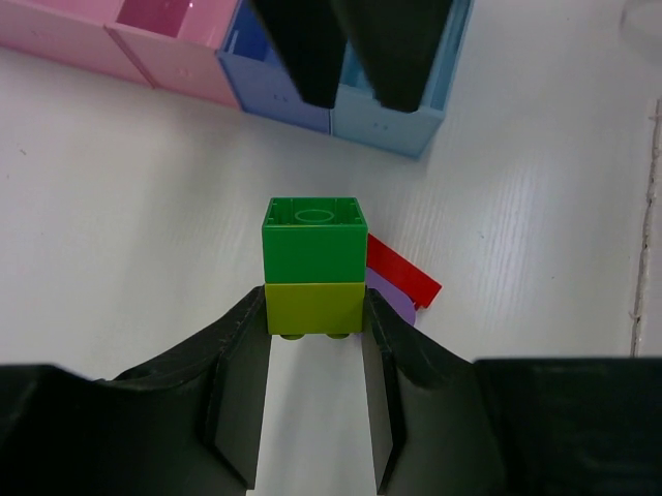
<question>What's nearer the camera in this picture, point 487,140 or point 381,78?</question>
<answer>point 381,78</answer>
<question>Which of point 222,237 and point 228,457 is at the front, depth-wise?</question>
<answer>point 228,457</answer>
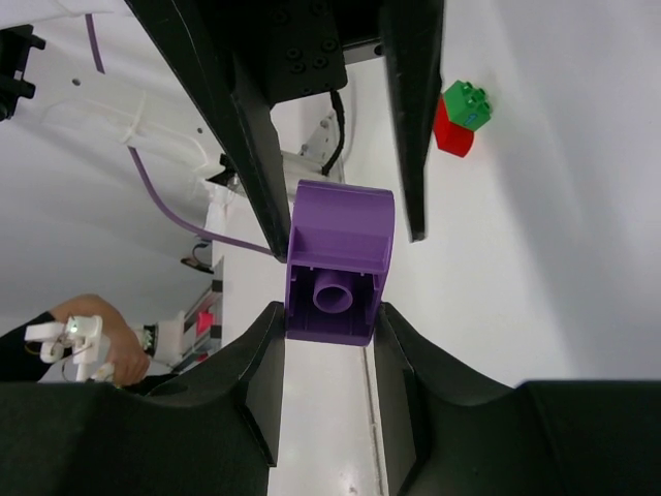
<question>What's nearer the camera in this picture, point 160,40 or point 231,429?</question>
<answer>point 231,429</answer>
<question>Which of point 129,258 and point 220,214 is at the front, depth-wise?</question>
<answer>point 220,214</answer>
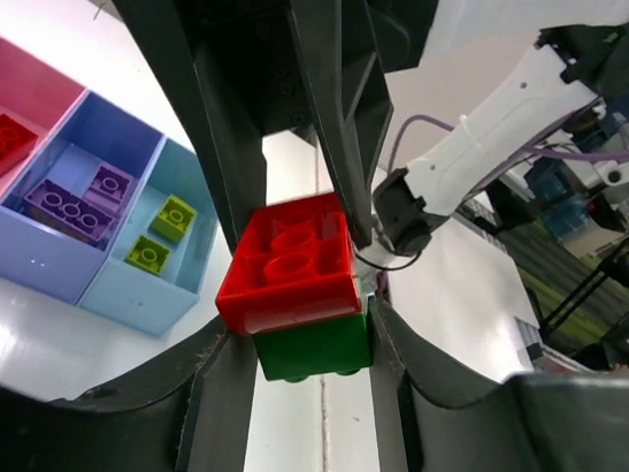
<question>What's nearer the camera in this picture, point 23,366 or point 267,151?</question>
<answer>point 23,366</answer>
<question>Which of point 411,362 and point 32,261 is at the front, depth-wise?</question>
<answer>point 411,362</answer>
